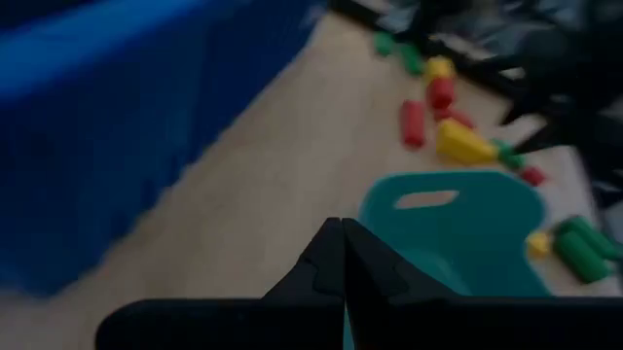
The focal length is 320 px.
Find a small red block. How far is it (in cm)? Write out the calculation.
Pixel: (440, 90)
Endpoints: (427, 93), (454, 93)
Size in the image = 454 − 427 = 27 px
Real size ≈ 4.3 cm
Depth = focal length × real size / size in the image = 320 × 4.3 / 27 = 51.0 cm
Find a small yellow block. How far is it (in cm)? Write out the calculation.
Pixel: (461, 144)
Endpoints: (438, 133), (496, 157)
Size in the image = √((496 − 438)² + (157 − 133)²) = 63 px
Real size ≈ 8.8 cm
Depth = focal length × real size / size in the image = 320 × 8.8 / 63 = 44.7 cm
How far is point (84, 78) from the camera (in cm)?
9.2
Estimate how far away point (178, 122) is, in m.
0.22
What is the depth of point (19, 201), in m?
0.13
